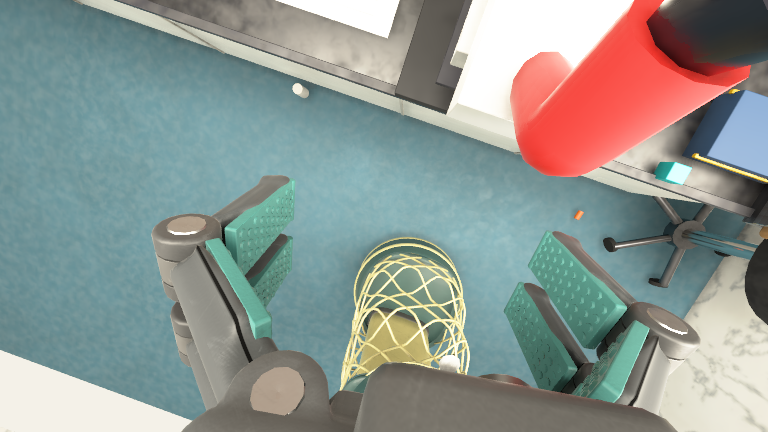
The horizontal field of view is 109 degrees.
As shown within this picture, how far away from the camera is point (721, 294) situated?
4.523 ft

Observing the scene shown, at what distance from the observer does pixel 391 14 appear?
553 millimetres

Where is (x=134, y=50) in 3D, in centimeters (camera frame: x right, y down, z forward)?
(-131.4, -87.1, 146.9)

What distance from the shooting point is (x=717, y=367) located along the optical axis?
130.0cm

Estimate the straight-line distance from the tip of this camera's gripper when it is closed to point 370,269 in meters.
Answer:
1.269

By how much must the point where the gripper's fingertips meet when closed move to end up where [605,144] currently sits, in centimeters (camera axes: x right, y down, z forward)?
(9.8, -5.2, 0.4)

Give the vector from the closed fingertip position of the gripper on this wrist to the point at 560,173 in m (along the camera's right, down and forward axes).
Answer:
(0.096, -0.043, 0.036)

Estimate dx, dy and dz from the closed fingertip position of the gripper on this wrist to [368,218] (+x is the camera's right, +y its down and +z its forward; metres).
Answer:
(-0.098, -0.003, 1.406)

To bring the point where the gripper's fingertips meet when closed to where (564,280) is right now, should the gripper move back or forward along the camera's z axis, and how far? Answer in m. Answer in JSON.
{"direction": "back", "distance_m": 0.027}

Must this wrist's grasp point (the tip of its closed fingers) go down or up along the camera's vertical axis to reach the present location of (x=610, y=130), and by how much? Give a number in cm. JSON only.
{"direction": "up", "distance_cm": 5.7}

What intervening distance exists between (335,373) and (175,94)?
185.4cm

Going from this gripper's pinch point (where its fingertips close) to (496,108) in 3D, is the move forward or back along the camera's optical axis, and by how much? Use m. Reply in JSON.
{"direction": "forward", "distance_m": 0.117}

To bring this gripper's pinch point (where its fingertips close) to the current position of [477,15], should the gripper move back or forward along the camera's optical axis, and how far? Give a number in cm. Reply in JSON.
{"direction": "forward", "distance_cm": 17.4}

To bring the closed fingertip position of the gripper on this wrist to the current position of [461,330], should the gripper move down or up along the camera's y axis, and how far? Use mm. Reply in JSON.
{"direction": "down", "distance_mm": 398}

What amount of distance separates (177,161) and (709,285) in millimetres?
2921

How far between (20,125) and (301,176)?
5.500 feet

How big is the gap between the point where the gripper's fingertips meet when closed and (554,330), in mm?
67

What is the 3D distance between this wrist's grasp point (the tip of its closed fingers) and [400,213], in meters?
1.387

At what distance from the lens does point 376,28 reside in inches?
22.06

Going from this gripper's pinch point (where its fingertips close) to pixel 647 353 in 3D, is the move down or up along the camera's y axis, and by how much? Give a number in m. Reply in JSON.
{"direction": "down", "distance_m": 0.017}
